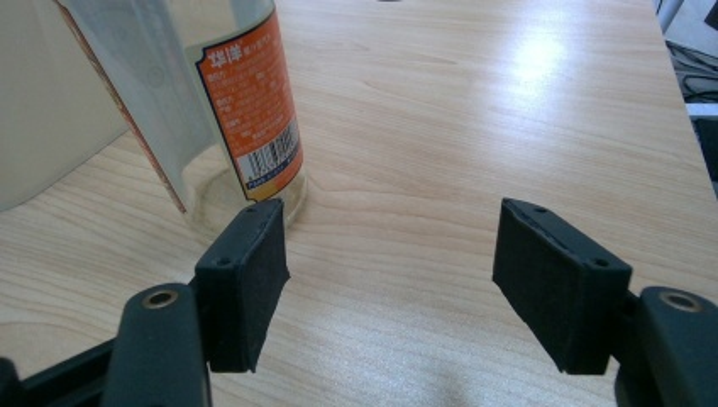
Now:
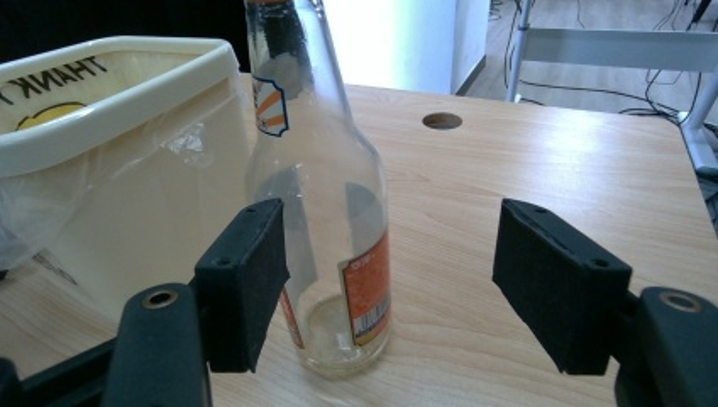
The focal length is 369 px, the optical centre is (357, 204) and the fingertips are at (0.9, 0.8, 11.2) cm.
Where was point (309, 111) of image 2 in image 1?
out of view
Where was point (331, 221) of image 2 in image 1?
out of view
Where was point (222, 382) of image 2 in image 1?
[94, 265]
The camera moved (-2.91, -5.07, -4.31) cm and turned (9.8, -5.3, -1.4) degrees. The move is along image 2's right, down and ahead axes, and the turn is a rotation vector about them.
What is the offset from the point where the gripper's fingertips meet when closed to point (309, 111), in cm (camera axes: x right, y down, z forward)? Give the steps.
Same point in image 1: out of view, so can't triangulate
Estimated depth ≈ 12.9 cm
Right of the camera = (x - centre x) · depth / focal length = (309 - 357) · 12.9 / 369 = -1.7 cm
Down from the camera = (y - centre y) · depth / focal length = (111 - 204) · 12.9 / 369 = -3.3 cm
From the fingertips = (right, down, depth) - fingertips = (-1.7, -3.3, 12.9) - (0.9, 0.8, 11.2) = (-2.6, -4.1, 1.7) cm
Between the fingers? no
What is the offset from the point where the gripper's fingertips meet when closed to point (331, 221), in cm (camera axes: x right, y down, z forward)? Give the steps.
Same point in image 1: out of view, so can't triangulate
Estimated depth ≈ 14.6 cm
Right of the camera = (x - centre x) · depth / focal length = (331 - 357) · 14.6 / 369 = -1.0 cm
Down from the camera = (y - centre y) · depth / focal length = (221 - 204) · 14.6 / 369 = 0.7 cm
From the fingertips = (right, down, depth) - fingertips = (-1.0, 0.7, 14.6) - (0.9, 0.8, 11.2) = (-1.9, -0.1, 3.4) cm
Between the fingers? no
